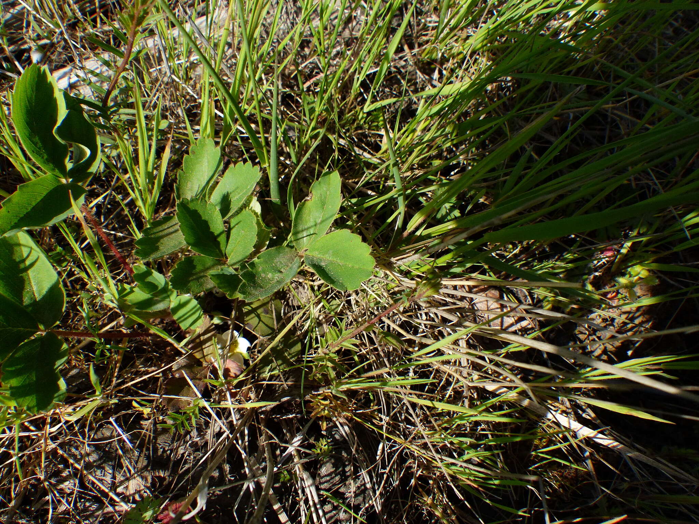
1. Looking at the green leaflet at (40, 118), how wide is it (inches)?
0.7 inches
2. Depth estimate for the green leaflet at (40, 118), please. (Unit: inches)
6.8 inches
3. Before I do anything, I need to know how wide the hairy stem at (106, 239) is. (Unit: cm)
0.2 centimetres
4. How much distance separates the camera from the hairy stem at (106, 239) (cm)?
19.6 centimetres
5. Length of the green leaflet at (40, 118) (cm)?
3.9 centimetres
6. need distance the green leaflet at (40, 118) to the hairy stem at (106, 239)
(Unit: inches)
2.0 inches
